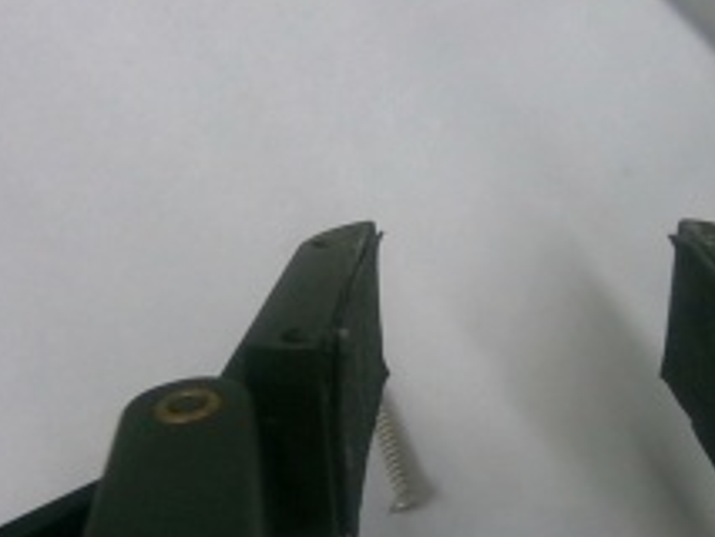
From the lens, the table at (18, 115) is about 18.0 centimeters away.
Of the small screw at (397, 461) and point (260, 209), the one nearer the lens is the small screw at (397, 461).
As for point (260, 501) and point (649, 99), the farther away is point (649, 99).
